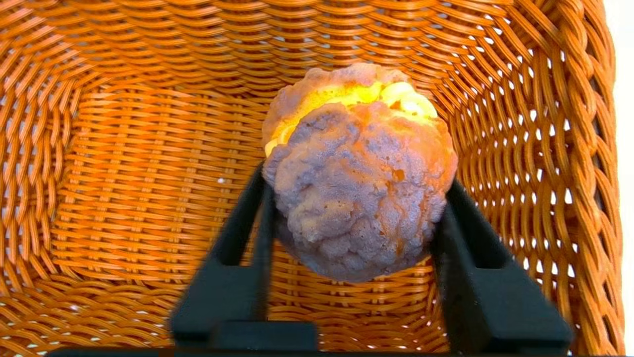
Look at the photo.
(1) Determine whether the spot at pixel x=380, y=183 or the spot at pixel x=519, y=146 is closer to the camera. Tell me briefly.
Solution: the spot at pixel x=380, y=183
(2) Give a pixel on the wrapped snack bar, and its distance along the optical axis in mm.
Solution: No wrapped snack bar in view, so I can't say.
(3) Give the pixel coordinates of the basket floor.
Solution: x=149, y=174
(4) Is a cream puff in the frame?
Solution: yes
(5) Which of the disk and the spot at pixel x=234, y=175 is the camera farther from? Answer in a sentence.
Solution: I can't see the disk here.
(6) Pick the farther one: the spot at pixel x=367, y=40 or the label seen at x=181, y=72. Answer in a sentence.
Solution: I can't see the label here.
